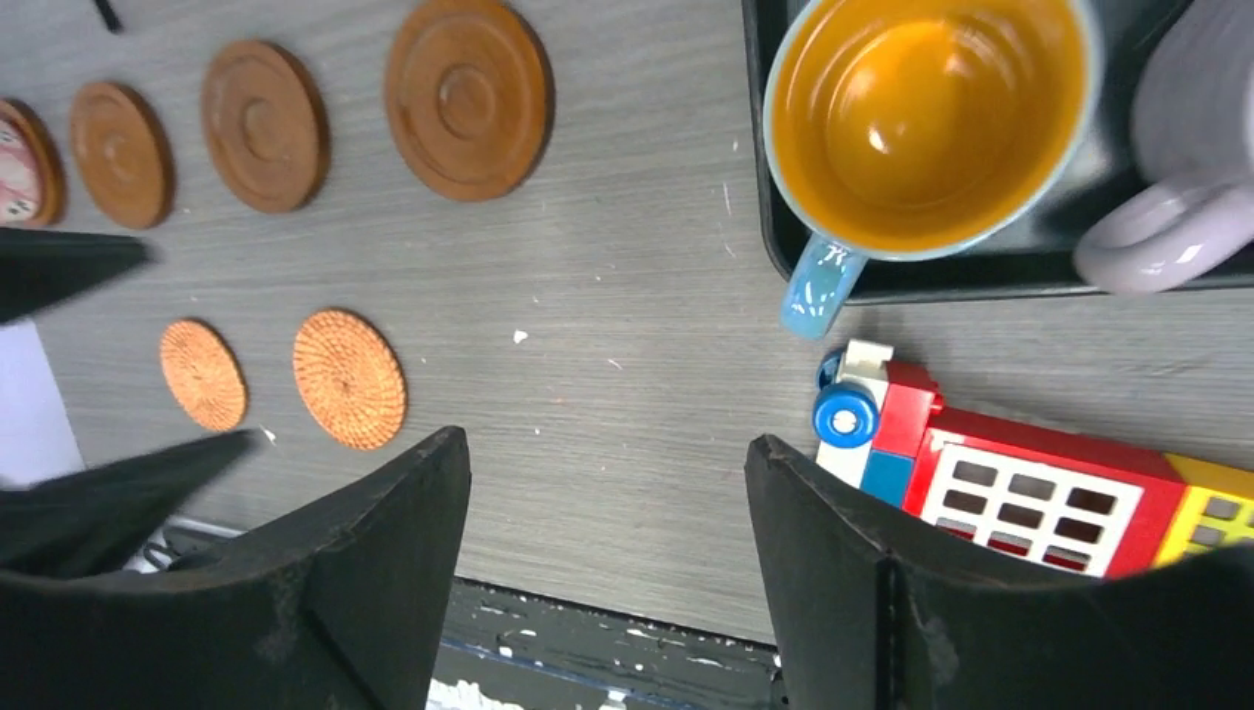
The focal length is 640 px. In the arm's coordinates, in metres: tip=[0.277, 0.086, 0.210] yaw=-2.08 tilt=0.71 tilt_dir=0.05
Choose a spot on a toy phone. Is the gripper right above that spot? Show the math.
Toy phone: at (1021, 474)
Where the gripper would land: (776, 297)
Gap right in the picture ≈ 0.113 m
Gap up in the picture ≈ -0.058 m
Picture right, in the arm's axes = (cos(yaw), sin(yaw)) = (cos(-2.08), sin(-2.08)) = (-0.487, -0.873)
Picture up, in the arm's axes = (-sin(yaw), cos(yaw)) = (0.873, -0.487)
Move = gap right × picture right + gap up × picture up = 0.113 × (-0.487, -0.873) + (-0.058) × (0.873, -0.487) = (-0.106, -0.070) m
Target = tip + move = (0.277, 0.086) + (-0.106, -0.070) = (0.171, 0.016) m
Length of the move = √((-0.106)² + (-0.070)²) = 0.127 m
Lined up (within 0.02 m)? 0.127 ≥ 0.02, so no
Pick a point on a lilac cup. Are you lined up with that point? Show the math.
Lilac cup: at (1176, 163)
Where the gripper would land: (776, 297)
Gap right in the picture ≈ 0.139 m
Gap up in the picture ≈ 0.064 m
Picture right, in the arm's axes = (cos(yaw), sin(yaw)) = (cos(-2.08), sin(-2.08)) = (-0.487, -0.873)
Picture up, in the arm's axes = (-sin(yaw), cos(yaw)) = (0.873, -0.487)
Move = gap right × picture right + gap up × picture up = 0.139 × (-0.487, -0.873) + 0.064 × (0.873, -0.487) = (-0.012, -0.153) m
Target = tip + move = (0.277, 0.086) + (-0.012, -0.153) = (0.265, -0.067) m
Length of the move = √((-0.012)² + (-0.153)²) = 0.153 m
Lined up (within 0.02 m)? 0.153 ≥ 0.02, so no
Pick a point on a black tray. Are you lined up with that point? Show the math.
Black tray: at (947, 277)
Where the gripper would land: (776, 297)
Gap right in the picture ≈ 0.075 m
Gap up in the picture ≈ 0.017 m
Picture right, in the arm's axes = (cos(yaw), sin(yaw)) = (cos(-2.08), sin(-2.08)) = (-0.487, -0.873)
Picture up, in the arm's axes = (-sin(yaw), cos(yaw)) = (0.873, -0.487)
Move = gap right × picture right + gap up × picture up = 0.075 × (-0.487, -0.873) + 0.017 × (0.873, -0.487) = (-0.022, -0.074) m
Target = tip + move = (0.277, 0.086) + (-0.022, -0.074) = (0.255, 0.012) m
Length of the move = √((-0.022)² + (-0.074)²) = 0.077 m
Lined up (within 0.02 m)? 0.077 ≥ 0.02, so no
